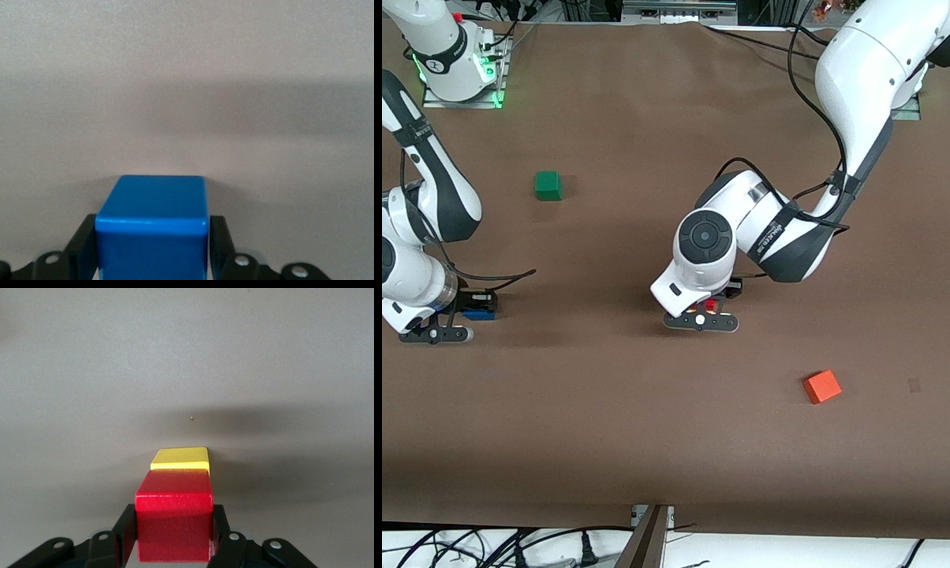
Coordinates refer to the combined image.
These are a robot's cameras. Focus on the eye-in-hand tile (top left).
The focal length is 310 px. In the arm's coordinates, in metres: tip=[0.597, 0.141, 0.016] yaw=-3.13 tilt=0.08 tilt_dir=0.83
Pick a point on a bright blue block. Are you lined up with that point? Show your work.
Bright blue block: at (152, 242)
Spot straight below the gripper: (158, 232)
Offset right in the image ≈ 0.001 m
Offset up in the image ≈ 0.010 m (measured in the arm's xy plane; from this camera angle, the point appears below the landing spot)
Image right, in the arm's axes = (cos(yaw), sin(yaw)) = (cos(-3.13), sin(-3.13)) = (-1.000, -0.012)
Image up, in the arm's axes = (-sin(yaw), cos(yaw)) = (0.012, -1.000)
Move = offset right × image right + offset up × image up = 0.001 × (-1.000, -0.012) + 0.010 × (0.012, -1.000) = (-0.001, -0.010) m
Goal = tip + move = (0.597, 0.141) + (-0.001, -0.010) = (0.596, 0.131) m
Length of the move = √((-0.001)² + (-0.010)²) = 0.010 m
Lined up (within 0.02 m)? 0.010 < 0.02, so yes
